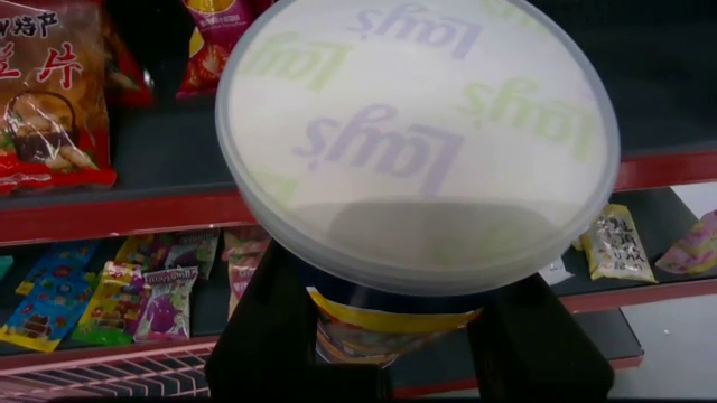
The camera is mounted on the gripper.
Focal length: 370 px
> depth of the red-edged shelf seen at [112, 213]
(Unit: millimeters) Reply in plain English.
In camera coordinates, the red-edged shelf seen at [112, 213] has a depth of 376 millimeters.
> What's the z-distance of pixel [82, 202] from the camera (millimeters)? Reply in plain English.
The range from the camera to pixel [82, 202] is 374 millimeters.
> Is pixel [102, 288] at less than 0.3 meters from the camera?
no
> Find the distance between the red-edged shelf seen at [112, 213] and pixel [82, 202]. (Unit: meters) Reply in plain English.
The Euclidean distance from the red-edged shelf seen at [112, 213] to pixel [82, 202] measures 0.033 meters.
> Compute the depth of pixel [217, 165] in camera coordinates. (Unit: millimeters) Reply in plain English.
The camera sees pixel [217, 165] at a depth of 400 millimeters.
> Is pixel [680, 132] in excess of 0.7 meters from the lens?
no
